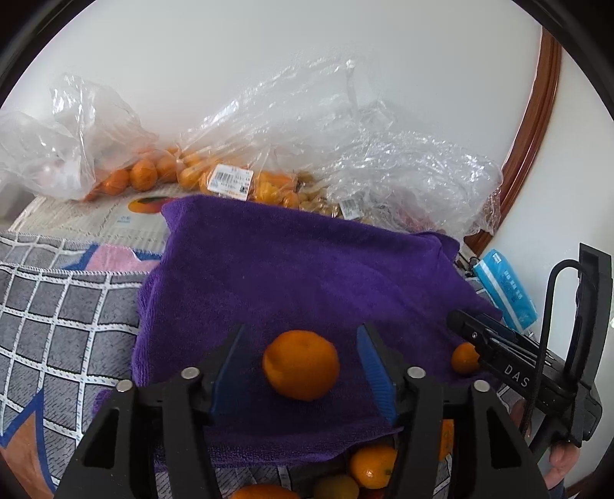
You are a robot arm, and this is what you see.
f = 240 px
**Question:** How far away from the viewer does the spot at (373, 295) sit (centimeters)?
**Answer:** 22.9 centimeters

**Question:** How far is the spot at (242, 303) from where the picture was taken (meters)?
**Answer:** 0.172 meters

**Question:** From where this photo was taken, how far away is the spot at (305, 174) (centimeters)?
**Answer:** 30.9 centimeters

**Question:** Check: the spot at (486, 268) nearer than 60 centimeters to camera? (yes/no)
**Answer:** yes

